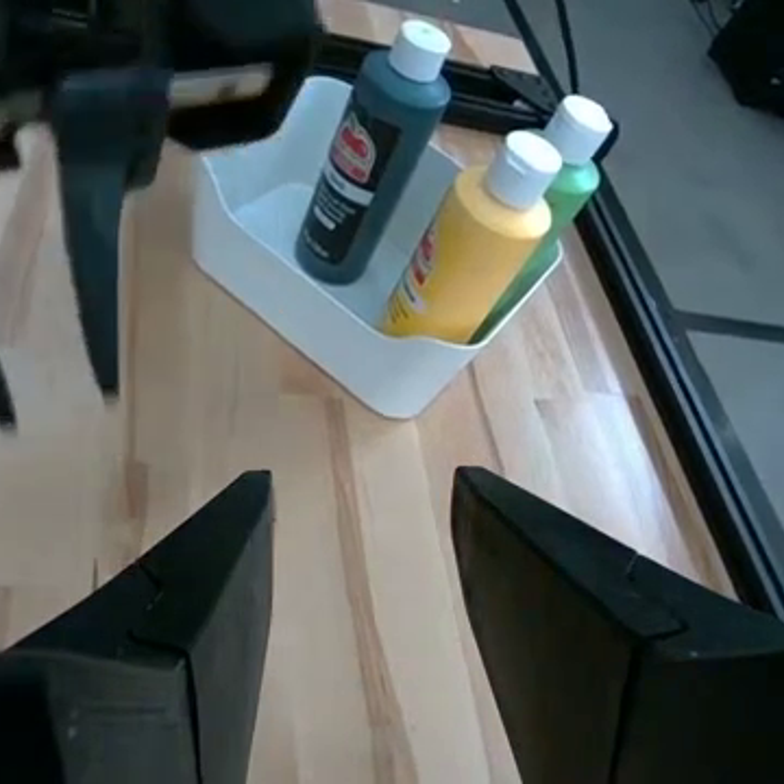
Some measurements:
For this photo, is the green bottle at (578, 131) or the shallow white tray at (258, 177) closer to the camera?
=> the green bottle
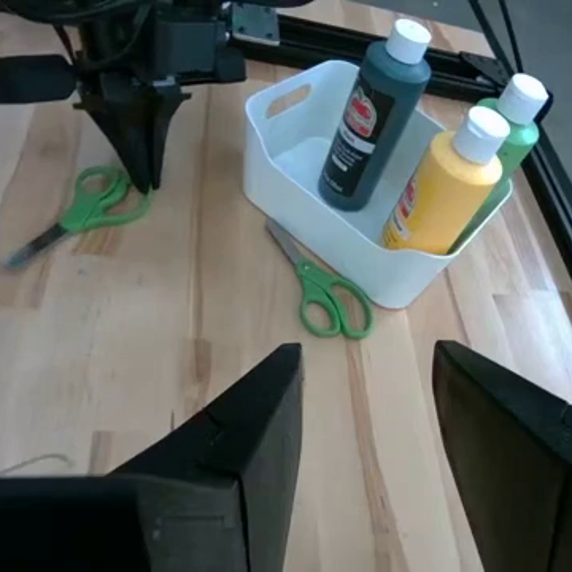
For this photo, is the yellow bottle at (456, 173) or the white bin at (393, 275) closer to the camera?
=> the yellow bottle
